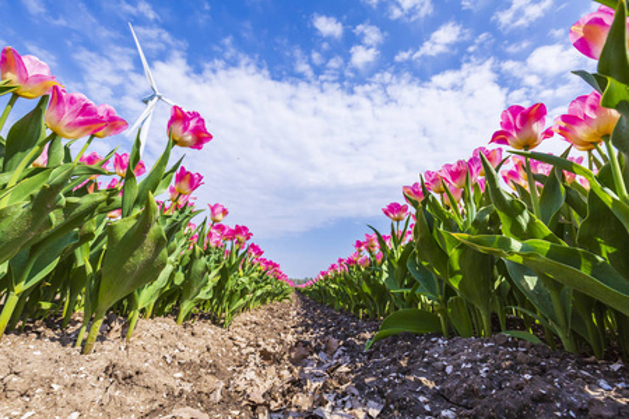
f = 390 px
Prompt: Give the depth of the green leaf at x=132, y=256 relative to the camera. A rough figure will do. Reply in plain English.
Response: The camera is separated from the green leaf at x=132, y=256 by 23 inches.

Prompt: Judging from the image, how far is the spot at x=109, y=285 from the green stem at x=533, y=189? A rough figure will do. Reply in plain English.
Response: A straight line from the spot at x=109, y=285 to the green stem at x=533, y=189 would be 25 inches long.

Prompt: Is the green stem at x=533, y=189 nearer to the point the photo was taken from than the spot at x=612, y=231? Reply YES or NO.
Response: NO

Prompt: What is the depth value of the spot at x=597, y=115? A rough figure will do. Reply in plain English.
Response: The distance between the lens and the spot at x=597, y=115 is 18 inches.

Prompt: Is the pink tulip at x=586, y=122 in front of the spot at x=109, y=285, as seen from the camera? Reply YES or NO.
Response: YES

